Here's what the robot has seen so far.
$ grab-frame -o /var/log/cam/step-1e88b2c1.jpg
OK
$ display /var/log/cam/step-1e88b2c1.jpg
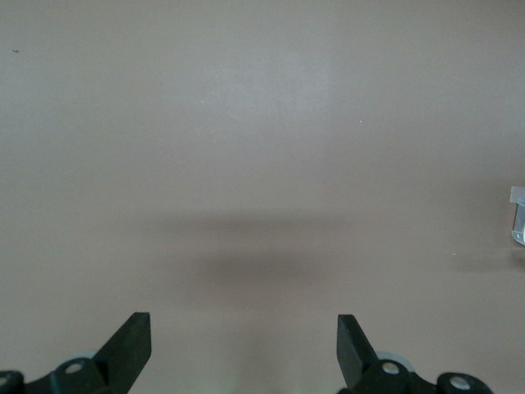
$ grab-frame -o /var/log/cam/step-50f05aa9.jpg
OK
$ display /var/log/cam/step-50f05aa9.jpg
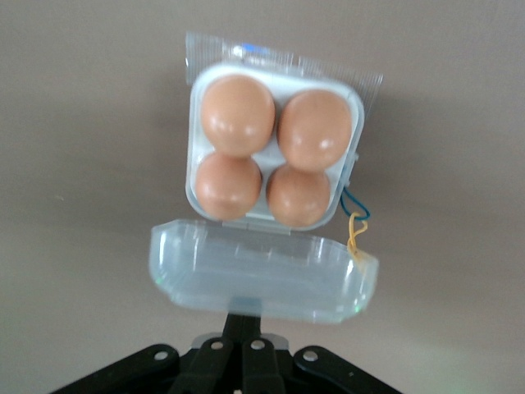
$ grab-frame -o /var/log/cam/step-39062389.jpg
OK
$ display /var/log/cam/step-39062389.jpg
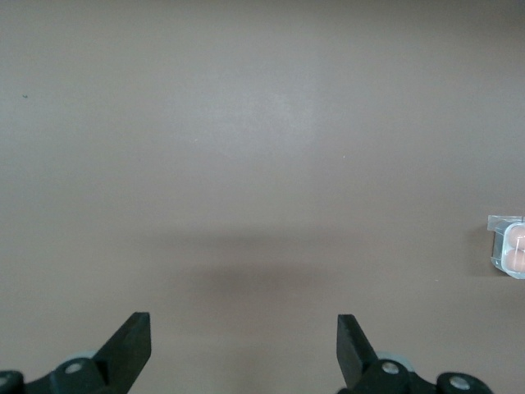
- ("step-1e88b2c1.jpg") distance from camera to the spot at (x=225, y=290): 60.0 centimetres
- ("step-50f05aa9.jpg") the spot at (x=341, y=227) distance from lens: 26.8 centimetres
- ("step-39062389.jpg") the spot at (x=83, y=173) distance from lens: 58.4 centimetres
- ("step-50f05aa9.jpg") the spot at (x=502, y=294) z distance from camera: 31.4 centimetres
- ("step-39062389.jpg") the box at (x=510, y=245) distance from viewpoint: 58.4 centimetres
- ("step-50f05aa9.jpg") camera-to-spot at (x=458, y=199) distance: 25.7 centimetres
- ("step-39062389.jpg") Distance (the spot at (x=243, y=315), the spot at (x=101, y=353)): 53.5 centimetres
